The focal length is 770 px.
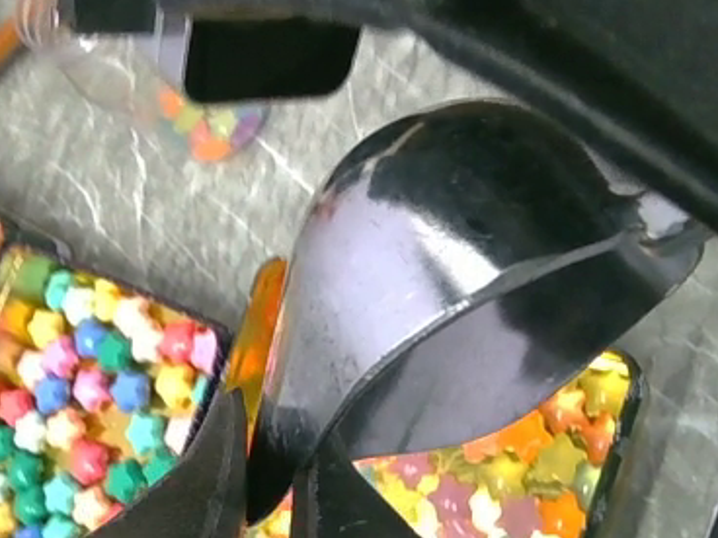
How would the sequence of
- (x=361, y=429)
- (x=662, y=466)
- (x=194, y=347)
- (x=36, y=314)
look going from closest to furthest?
(x=361, y=429), (x=662, y=466), (x=194, y=347), (x=36, y=314)

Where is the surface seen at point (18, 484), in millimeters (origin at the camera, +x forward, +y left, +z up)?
(426, 199, -126)

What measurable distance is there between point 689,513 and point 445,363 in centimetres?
19.9

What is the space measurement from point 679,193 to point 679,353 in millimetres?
279

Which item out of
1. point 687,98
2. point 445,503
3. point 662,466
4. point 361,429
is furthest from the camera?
point 445,503

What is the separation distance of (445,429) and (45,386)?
33.9 cm

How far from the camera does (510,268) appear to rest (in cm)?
9.3

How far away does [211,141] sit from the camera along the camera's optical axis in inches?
17.14

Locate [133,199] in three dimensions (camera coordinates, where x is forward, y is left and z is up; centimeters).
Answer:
(46.7, 13.9, 4.2)

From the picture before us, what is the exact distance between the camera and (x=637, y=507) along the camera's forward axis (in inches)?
12.15

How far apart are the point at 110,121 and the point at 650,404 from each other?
364 millimetres

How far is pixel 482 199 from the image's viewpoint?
9.7 cm

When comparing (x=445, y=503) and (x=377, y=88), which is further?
(x=377, y=88)

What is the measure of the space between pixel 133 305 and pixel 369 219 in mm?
349

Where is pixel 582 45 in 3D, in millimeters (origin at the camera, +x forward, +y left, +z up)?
(68, -19, 19)

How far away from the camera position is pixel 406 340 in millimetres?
95

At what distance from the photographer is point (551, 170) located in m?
0.10

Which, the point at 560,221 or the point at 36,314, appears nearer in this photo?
the point at 560,221

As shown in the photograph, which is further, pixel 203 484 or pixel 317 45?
pixel 317 45

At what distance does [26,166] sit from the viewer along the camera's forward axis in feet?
1.70

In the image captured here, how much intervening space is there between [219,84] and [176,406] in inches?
11.10

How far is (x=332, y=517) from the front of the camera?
0.09 m

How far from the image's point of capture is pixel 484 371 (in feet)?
0.52
